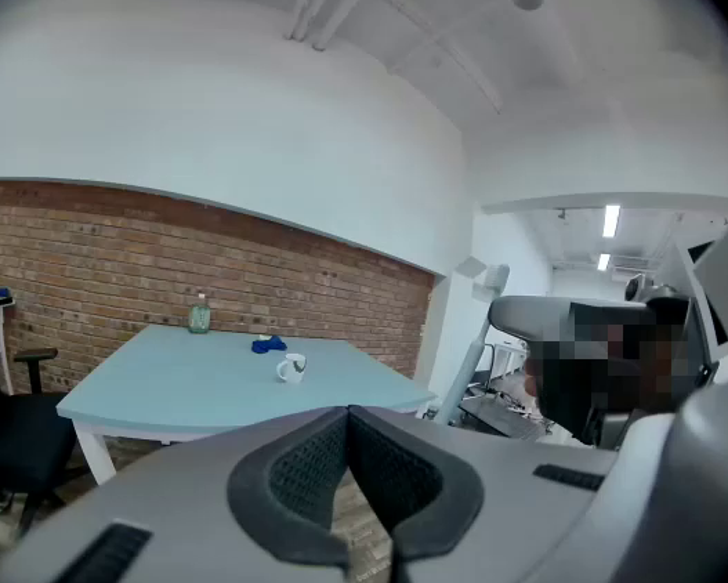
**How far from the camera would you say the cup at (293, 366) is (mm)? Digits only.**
681

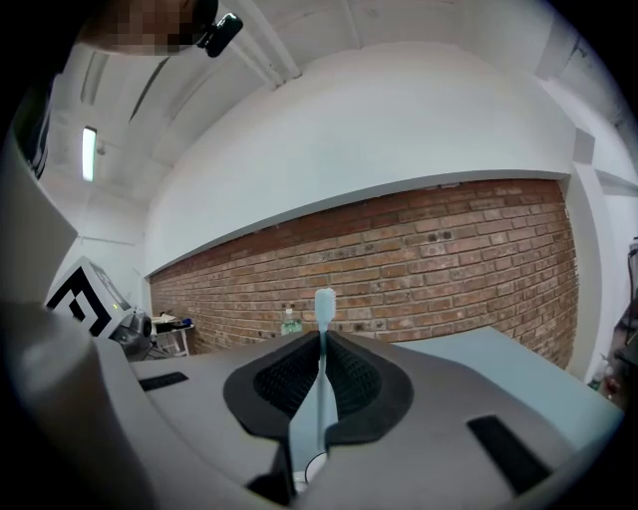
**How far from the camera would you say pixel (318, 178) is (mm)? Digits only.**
656

